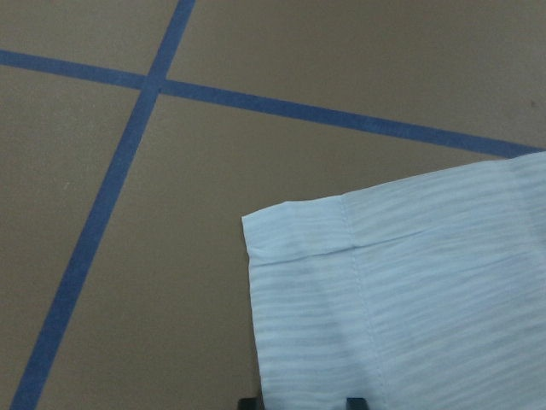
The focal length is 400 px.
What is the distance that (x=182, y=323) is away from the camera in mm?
169

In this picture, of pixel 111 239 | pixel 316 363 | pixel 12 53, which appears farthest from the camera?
pixel 12 53

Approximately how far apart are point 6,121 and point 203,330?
0.493 feet

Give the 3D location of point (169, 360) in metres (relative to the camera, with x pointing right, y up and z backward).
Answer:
(-0.043, -0.063, -0.163)

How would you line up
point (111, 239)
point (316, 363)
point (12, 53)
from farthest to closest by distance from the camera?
point (12, 53)
point (111, 239)
point (316, 363)

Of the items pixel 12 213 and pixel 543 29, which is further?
pixel 543 29

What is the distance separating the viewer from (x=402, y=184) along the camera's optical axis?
193mm

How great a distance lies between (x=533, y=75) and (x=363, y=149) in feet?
0.365

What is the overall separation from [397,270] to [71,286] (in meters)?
0.144

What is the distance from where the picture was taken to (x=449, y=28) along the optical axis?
233mm

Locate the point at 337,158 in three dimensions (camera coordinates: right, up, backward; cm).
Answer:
(3.2, 2.5, -19.9)

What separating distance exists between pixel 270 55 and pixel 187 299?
140 mm

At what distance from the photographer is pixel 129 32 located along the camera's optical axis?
22.9 cm

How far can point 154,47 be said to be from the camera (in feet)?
0.738

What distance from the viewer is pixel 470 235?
18.4 cm

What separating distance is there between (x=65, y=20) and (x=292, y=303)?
0.683ft

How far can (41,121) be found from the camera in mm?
205

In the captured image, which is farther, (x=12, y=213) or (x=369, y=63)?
(x=369, y=63)

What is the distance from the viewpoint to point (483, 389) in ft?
0.517

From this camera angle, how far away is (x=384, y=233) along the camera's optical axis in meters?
0.184

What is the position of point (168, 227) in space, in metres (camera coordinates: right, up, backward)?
(-0.049, -0.009, -0.184)

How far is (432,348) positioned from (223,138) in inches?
5.35

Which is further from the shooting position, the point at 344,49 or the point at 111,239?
the point at 344,49
